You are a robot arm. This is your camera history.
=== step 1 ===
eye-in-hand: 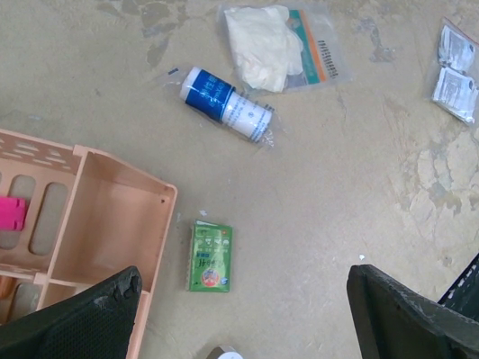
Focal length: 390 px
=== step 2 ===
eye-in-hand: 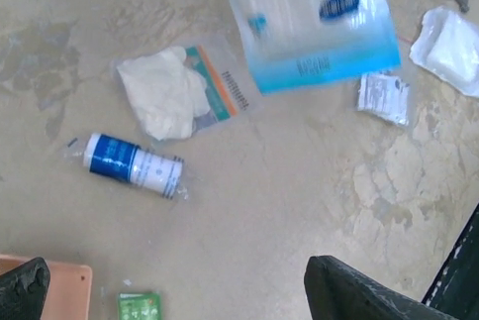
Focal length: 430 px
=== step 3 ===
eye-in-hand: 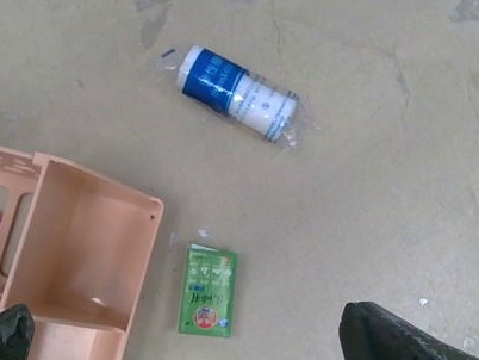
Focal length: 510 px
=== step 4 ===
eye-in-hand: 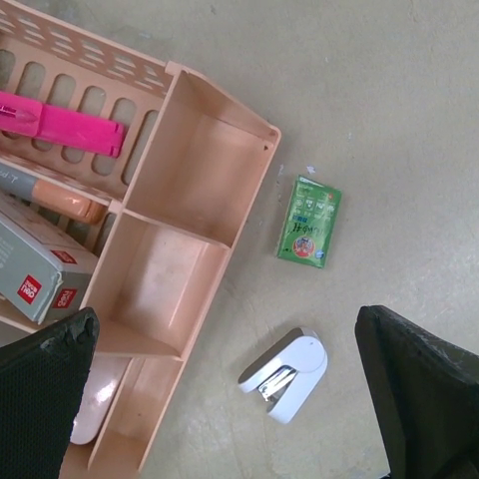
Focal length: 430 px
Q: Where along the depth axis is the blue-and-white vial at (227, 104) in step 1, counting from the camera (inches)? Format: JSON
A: {"estimate_in": 13.2}
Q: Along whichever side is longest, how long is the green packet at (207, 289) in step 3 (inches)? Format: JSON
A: {"estimate_in": 2.3}
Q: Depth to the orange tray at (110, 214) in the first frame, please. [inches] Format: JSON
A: {"estimate_in": 12.5}
